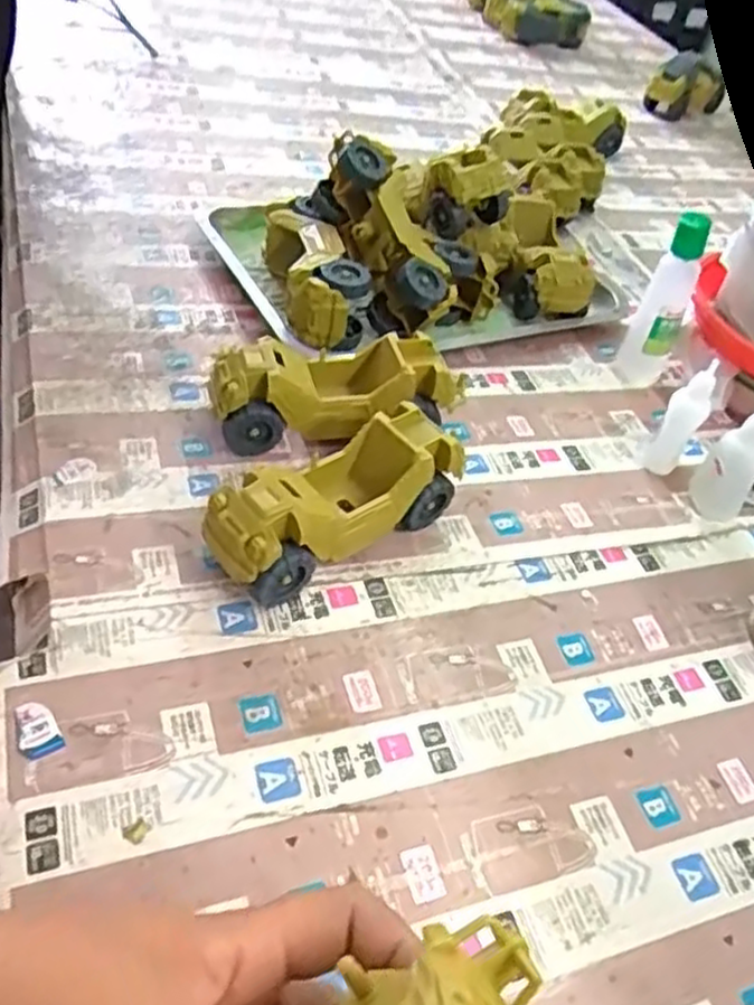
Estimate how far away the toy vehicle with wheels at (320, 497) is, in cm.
47.5
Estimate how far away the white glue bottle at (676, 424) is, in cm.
58.1
